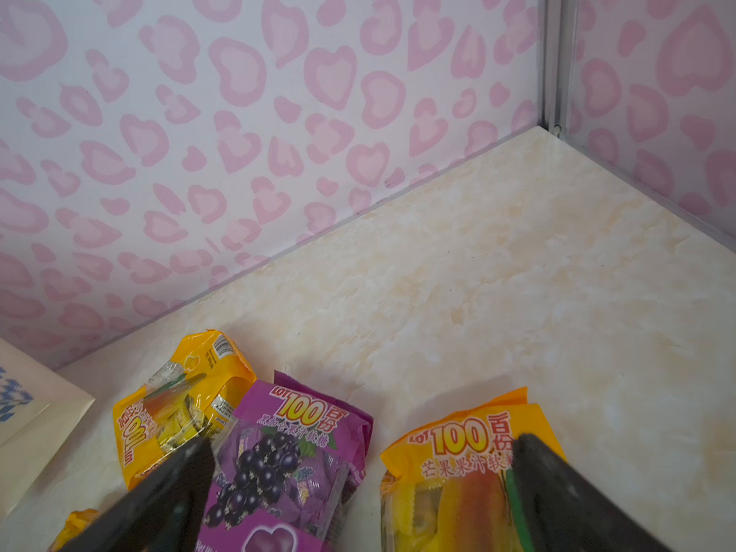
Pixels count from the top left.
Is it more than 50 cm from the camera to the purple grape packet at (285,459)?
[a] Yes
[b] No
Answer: b
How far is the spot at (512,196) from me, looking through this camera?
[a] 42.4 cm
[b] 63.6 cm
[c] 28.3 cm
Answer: a
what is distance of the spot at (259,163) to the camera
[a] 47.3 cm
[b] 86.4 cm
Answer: a
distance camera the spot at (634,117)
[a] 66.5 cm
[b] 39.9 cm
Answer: b
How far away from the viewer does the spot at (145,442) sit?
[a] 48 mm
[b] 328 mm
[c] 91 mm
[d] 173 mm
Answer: b
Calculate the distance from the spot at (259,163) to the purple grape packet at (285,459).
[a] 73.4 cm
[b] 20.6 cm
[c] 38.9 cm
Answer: c
